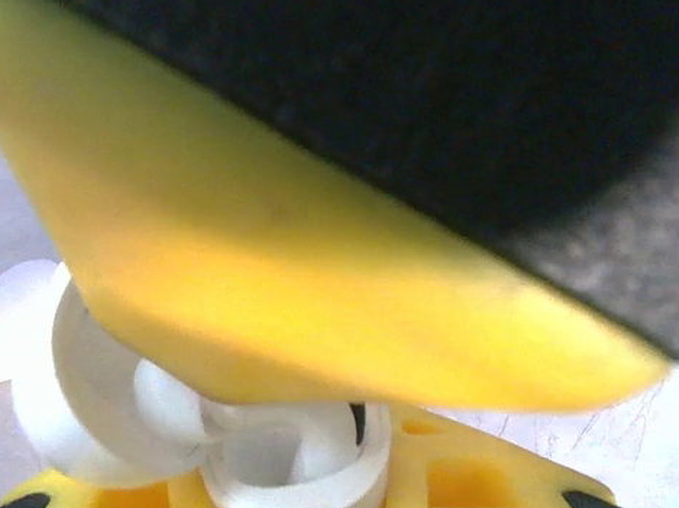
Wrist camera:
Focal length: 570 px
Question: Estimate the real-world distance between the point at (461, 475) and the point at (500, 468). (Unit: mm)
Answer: 5 mm

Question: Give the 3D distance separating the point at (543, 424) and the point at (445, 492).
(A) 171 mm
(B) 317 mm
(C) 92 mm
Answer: A

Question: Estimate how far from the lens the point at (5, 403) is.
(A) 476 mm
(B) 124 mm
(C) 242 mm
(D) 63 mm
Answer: C

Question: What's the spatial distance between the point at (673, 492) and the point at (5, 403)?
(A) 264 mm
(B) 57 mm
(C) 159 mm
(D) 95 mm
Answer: A

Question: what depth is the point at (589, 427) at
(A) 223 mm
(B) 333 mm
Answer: A

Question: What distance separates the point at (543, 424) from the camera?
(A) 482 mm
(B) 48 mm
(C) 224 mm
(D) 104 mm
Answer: C

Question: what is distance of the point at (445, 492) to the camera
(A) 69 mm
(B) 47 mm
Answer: A

